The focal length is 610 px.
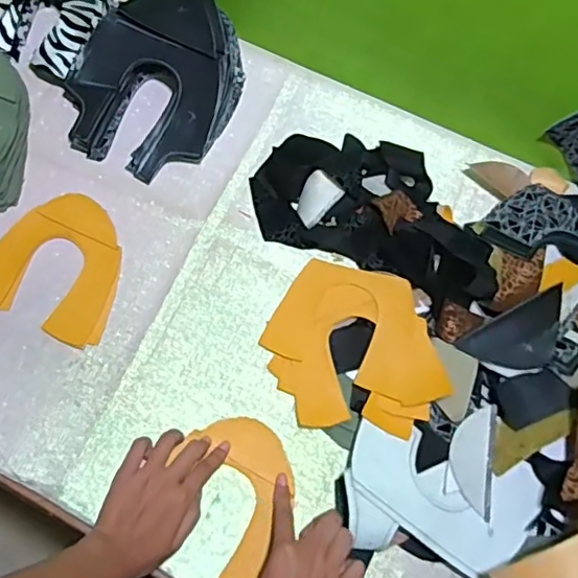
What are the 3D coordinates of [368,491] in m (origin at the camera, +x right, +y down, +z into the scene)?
(0.071, 0.186, 0.624)

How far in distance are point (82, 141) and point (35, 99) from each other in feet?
0.317

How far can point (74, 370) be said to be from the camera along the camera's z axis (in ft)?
2.129

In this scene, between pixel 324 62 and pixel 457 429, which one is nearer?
pixel 457 429

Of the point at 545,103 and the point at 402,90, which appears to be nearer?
the point at 545,103

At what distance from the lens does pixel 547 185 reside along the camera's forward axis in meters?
0.775

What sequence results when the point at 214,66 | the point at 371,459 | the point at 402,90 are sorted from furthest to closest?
the point at 402,90
the point at 214,66
the point at 371,459

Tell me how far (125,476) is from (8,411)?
0.152 meters

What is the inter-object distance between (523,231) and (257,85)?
37.4cm

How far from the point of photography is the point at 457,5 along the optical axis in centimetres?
64.0

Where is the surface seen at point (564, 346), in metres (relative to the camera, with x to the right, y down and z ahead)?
(0.284, 0.054, 0.685)

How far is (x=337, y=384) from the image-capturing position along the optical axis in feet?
2.214

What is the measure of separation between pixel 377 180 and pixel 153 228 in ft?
0.924

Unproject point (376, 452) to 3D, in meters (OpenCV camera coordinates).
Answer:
(0.082, 0.154, 0.641)

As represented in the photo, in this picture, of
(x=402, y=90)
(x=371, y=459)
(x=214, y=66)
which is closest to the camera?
(x=371, y=459)

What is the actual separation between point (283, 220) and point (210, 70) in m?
0.202

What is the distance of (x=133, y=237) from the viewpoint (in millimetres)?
700

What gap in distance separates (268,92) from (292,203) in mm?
168

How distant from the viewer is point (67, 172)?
2.332 feet

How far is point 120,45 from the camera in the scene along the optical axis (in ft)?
2.332

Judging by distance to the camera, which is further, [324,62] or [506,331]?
[324,62]

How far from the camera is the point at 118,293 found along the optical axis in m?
0.680

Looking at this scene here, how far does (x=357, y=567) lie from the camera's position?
1.964 feet
